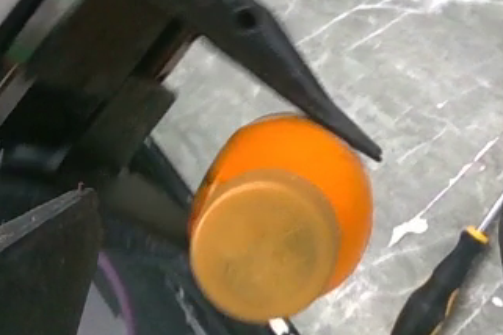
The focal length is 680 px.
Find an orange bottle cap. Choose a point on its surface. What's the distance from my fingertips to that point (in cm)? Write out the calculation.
Where the fingertips would meet: pixel (296, 207), depth ≈ 14.9 cm
Orange bottle cap: pixel (267, 226), depth ≈ 18.2 cm
Ahead = object depth - fingertip depth = 18.2 - 14.9 = 3.3 cm
Right of the fingertips ≈ -0.9 cm
Down from the fingertips ≈ 0.9 cm
Distance = √(ahead² + right² + down²) = √(3.3² + (-0.9)² + 0.9²) = 3.5 cm
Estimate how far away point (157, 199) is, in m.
0.26
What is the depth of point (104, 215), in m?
0.23
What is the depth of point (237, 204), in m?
0.18
